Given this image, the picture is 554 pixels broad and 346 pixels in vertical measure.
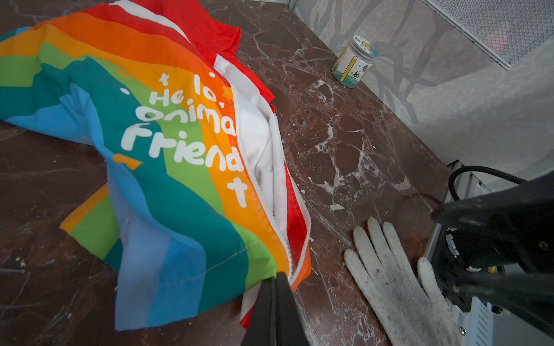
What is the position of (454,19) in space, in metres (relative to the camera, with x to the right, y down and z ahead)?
(0.357, -0.285, 0.387)

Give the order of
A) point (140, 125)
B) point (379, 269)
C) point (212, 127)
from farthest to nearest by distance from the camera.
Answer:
1. point (379, 269)
2. point (212, 127)
3. point (140, 125)

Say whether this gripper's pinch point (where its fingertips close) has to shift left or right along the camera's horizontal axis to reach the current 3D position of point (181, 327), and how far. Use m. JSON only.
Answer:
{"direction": "left", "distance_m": 0.084}

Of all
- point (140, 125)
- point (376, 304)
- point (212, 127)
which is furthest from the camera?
point (376, 304)

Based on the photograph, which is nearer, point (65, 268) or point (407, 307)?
point (65, 268)

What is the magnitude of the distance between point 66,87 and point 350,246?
365 mm

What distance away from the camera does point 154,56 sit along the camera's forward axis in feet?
0.767

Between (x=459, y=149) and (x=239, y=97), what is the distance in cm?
63.8

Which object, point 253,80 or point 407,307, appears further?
point 253,80

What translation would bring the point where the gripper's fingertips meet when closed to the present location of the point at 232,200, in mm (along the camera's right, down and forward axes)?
(-35, -30, 64)

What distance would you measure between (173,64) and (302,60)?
37.4cm

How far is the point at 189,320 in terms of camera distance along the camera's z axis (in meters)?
0.178

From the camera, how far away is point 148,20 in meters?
0.266

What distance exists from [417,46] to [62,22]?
2.352 ft

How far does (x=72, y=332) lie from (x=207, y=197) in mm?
143

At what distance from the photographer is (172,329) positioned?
17.1 cm

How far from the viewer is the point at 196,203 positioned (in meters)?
0.147

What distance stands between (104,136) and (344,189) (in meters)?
0.318

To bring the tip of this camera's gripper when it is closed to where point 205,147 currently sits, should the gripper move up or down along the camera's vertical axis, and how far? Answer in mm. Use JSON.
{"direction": "up", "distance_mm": 72}

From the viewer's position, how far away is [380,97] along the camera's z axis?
0.634 m

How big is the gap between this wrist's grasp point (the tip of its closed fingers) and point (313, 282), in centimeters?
16.9

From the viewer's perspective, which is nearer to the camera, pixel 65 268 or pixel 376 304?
pixel 65 268

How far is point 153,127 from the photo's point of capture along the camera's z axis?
0.168 m

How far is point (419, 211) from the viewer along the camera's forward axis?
38.2 centimetres

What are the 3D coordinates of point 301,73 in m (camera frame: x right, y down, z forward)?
(0.061, -0.224, 0.471)

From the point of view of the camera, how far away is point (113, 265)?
0.580ft

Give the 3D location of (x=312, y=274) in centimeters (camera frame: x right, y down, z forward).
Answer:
(4.5, 11.9, 24.3)
